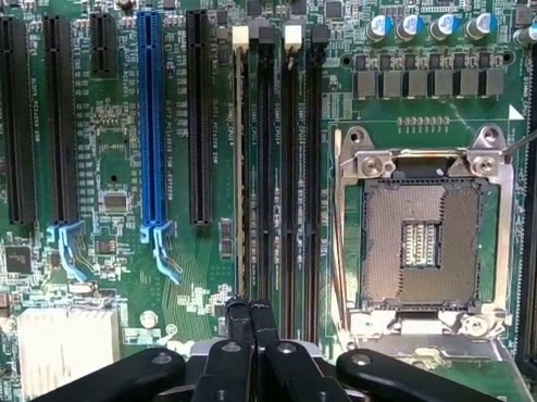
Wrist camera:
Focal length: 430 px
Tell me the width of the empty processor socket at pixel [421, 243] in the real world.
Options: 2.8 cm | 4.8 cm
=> 4.8 cm
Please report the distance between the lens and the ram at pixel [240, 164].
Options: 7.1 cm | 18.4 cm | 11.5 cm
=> 18.4 cm
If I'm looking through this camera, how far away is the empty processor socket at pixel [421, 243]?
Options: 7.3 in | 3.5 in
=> 7.3 in
